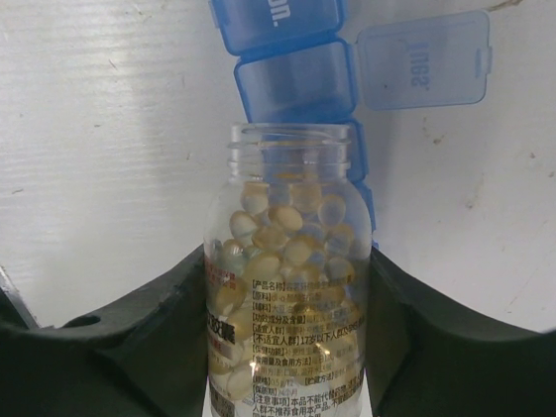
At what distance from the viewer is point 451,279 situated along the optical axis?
0.214 meters

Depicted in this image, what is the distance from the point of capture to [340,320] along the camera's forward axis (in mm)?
105

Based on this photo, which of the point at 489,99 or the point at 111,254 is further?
the point at 111,254

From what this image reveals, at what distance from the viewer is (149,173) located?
17.0cm

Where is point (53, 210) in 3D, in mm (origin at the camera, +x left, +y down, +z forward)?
(103, 1, 179)

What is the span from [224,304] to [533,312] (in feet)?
0.714

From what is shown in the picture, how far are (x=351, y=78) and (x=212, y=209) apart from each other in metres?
0.064

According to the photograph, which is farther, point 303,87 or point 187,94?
point 187,94

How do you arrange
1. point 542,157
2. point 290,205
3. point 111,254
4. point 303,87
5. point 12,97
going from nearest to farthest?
1. point 290,205
2. point 303,87
3. point 12,97
4. point 542,157
5. point 111,254

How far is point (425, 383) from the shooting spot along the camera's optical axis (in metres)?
0.069

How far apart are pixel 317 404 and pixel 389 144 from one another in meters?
0.108

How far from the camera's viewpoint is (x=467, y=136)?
164 mm

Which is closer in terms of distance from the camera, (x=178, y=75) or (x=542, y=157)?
(x=178, y=75)

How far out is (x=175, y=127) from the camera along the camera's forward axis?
15.8cm

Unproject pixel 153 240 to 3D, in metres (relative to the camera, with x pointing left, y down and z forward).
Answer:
(0.061, 0.015, 0.191)

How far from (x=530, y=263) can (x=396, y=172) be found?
0.105 meters

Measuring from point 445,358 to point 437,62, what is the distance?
0.092m

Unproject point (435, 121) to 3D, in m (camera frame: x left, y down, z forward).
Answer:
(-0.067, -0.037, 0.160)

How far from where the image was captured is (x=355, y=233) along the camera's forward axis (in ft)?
0.353

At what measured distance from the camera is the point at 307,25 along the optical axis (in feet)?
0.383

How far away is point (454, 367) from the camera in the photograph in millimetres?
57

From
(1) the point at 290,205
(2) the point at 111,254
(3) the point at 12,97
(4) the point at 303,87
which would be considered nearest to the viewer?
(1) the point at 290,205

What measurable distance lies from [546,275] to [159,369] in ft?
0.735
